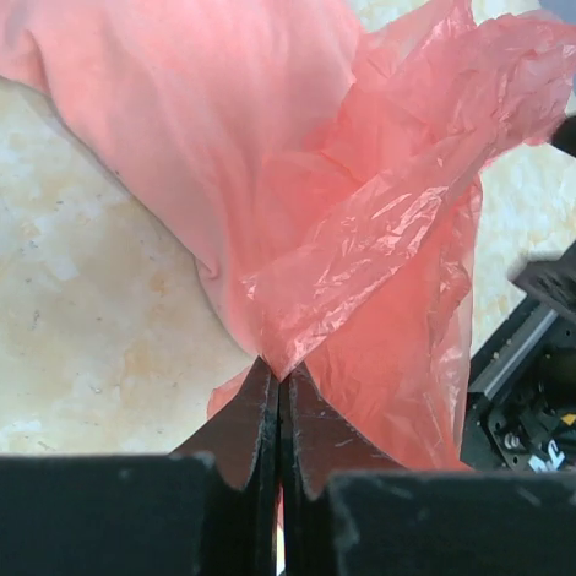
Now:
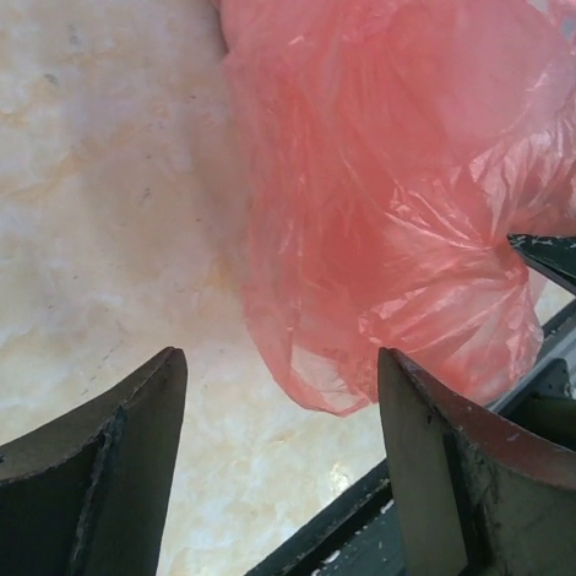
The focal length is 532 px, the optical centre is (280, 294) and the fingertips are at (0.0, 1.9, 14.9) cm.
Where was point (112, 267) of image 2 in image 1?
[20, 397]
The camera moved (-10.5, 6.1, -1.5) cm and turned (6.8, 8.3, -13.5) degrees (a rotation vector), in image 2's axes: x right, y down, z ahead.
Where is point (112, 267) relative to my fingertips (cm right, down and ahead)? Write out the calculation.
Same point in image 1: (20, 397)
Lens distortion: small
With the camera's turn undone = (20, 397) rotated by (-6.8, -8.3, 13.5) degrees = (-119, 395)
Disparity in x = -119 - 112 = -231 px
Pixels from centre = -119 - 280 = -399 px
Depth = (focal length · move right - pixels from centre · move ahead) / disparity = (532 · (-10.5) - (-399) · (-1.5)) / (-231) = (-5586 - 598.5) / (-231) = -6184.5 / (-231) = 26.8 cm
Right of the camera = (x - centre x) · depth / focal length = (112 - 280) · 26.8 / 532 = -8.5 cm
Down from the camera = (y - centre y) · depth / focal length = (267 - 294) · 26.8 / 532 = -1.4 cm
From the fingertips = (right, down, depth) - fingertips = (-8.5, -1.4, 26.8) - (0.0, 1.9, 14.9) = (-8.5, -3.3, 11.9) cm
Would the fingertips close on that exact spot? no
